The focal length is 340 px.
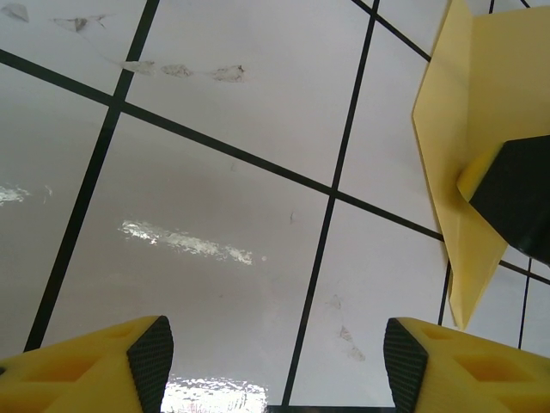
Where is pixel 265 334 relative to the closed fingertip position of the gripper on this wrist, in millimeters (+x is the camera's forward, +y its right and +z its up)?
(51, -5, -19)

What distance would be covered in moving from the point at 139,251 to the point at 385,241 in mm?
123

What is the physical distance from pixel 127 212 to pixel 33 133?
37 mm

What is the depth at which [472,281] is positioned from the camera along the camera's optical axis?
20.9cm

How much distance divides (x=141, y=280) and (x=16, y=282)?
1.42 inches

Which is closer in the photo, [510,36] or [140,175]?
[140,175]

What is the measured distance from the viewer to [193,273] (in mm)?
130

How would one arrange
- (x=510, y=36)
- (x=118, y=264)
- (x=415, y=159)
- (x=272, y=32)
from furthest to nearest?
(x=510, y=36) → (x=415, y=159) → (x=272, y=32) → (x=118, y=264)

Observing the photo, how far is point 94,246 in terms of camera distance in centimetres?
11.3

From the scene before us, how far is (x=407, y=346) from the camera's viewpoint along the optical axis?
0.079 meters

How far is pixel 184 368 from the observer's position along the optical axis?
127mm

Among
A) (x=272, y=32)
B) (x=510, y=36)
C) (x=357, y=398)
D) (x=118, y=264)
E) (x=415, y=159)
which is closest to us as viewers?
(x=118, y=264)

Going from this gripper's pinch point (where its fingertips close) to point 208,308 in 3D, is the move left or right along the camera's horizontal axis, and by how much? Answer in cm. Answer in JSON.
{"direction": "left", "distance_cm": 2.7}

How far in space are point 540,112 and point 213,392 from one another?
0.758 feet

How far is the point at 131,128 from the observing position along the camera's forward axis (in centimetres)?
11.9

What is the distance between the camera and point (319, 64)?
0.528ft

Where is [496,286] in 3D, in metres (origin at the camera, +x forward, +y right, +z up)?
(0.235, 0.156, -0.054)

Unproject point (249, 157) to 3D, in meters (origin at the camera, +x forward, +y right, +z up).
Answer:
(0.142, -0.010, 0.021)

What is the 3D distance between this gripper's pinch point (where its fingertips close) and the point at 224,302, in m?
0.047

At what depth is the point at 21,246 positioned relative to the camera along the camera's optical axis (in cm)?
10.3

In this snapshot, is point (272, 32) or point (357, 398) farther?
point (357, 398)

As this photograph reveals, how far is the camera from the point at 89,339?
0.076 metres

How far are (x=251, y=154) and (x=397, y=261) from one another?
0.102 meters

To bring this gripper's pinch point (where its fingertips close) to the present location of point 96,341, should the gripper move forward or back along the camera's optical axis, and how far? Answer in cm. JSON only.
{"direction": "back", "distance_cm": 1.9}

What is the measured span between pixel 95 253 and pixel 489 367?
0.114 meters

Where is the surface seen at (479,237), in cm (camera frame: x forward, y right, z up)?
(20.6, 12.6, -1.7)

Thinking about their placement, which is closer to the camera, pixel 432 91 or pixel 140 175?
pixel 140 175
